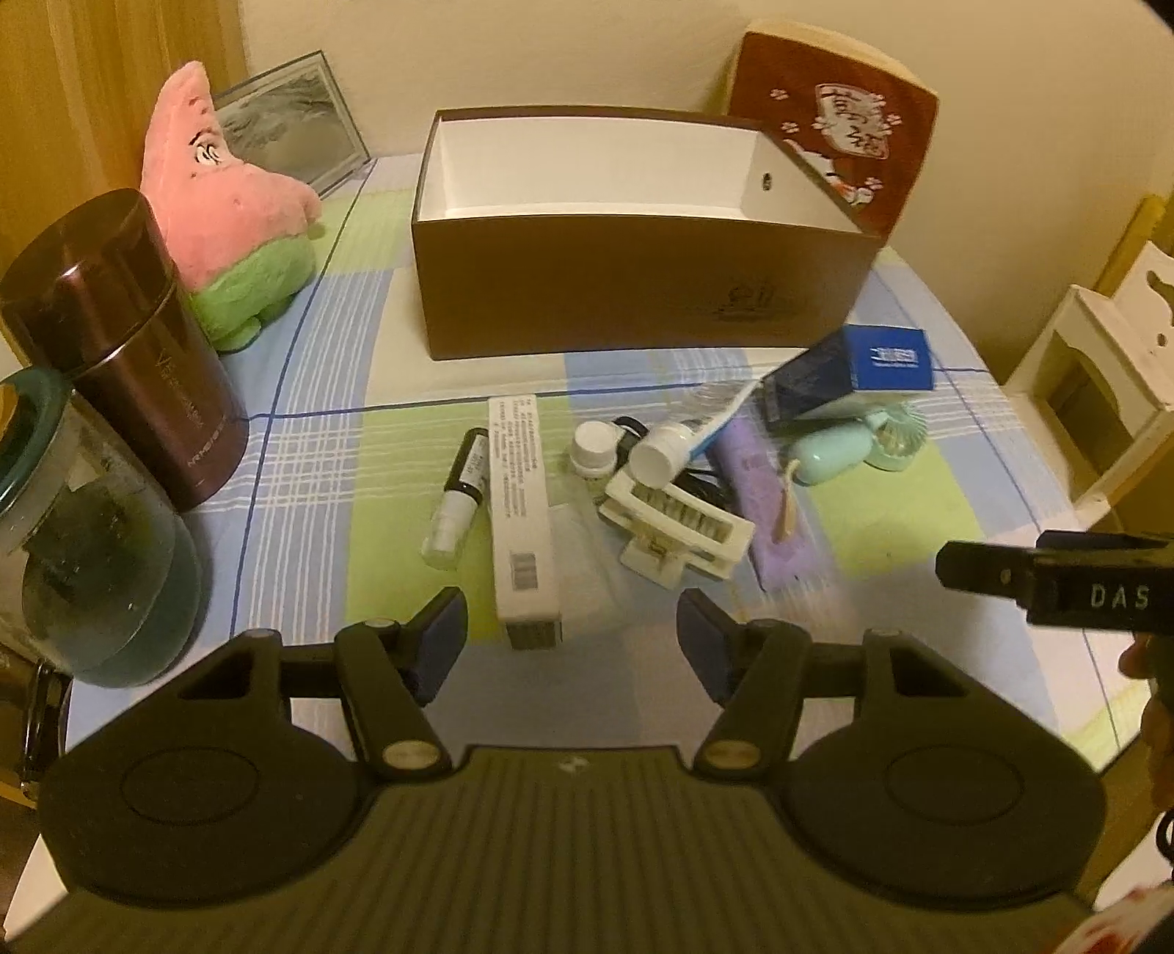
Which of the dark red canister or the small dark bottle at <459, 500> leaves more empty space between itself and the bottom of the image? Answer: the dark red canister
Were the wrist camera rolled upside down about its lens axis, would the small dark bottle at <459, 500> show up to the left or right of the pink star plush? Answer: left
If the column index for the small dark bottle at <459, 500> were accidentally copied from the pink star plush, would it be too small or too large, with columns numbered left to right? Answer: too small
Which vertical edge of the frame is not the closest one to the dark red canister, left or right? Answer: right
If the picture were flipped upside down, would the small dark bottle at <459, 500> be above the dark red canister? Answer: yes
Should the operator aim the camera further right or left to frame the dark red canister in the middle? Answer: left
